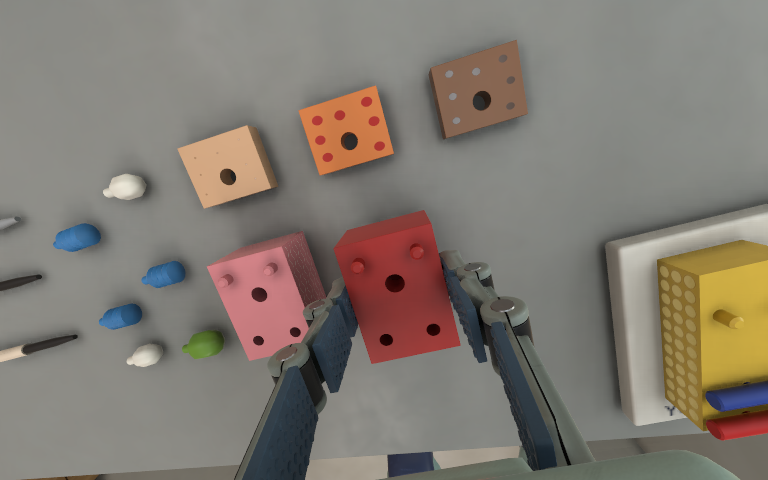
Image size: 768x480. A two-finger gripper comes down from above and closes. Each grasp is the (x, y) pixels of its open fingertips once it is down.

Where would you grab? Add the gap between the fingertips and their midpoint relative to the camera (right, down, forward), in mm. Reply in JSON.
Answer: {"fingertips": [[69, 254], [103, 217]], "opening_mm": 49, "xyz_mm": [-238, -3, 236]}

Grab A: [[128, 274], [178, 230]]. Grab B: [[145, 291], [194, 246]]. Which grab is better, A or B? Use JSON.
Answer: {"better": "B", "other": "misses"}

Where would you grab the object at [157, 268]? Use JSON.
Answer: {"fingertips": [[162, 246], [181, 295]]}

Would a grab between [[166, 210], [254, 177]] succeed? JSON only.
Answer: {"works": false, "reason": "finger_hits_object"}

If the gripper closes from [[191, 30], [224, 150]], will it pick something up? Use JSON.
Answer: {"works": false, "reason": "finger_hits_object"}

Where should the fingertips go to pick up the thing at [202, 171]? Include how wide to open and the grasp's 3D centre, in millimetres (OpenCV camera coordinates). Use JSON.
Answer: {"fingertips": [[187, 182], [281, 152]], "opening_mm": 77, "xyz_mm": [-112, -53, 218]}

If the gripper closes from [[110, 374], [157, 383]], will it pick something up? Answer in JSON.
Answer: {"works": false, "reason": "misses"}

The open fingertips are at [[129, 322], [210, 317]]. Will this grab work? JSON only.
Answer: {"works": false, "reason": "misses"}

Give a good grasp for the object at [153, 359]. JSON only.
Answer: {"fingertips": [[142, 331], [154, 368]]}

